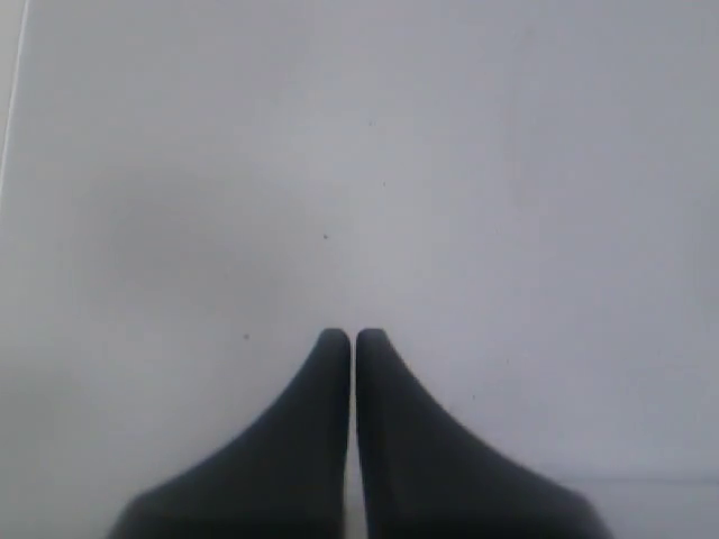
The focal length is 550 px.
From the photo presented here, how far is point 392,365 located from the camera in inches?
3.74

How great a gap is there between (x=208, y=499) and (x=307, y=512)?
0.01 m

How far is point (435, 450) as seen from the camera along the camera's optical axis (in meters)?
0.07

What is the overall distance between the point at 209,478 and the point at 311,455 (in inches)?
0.49

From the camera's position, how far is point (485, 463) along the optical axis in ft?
0.21

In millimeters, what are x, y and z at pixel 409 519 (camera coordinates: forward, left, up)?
(50, -5, -25)

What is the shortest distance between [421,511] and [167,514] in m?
0.02

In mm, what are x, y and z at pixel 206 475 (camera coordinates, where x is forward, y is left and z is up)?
(62, 17, -26)

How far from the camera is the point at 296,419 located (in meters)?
0.08

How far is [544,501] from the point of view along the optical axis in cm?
5.3

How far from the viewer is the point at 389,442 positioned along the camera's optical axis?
0.234 feet

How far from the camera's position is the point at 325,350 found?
0.331 feet

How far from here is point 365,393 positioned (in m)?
0.09

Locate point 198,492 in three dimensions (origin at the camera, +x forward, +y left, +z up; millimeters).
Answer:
(57, 16, -26)

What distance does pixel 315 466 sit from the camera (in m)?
0.06
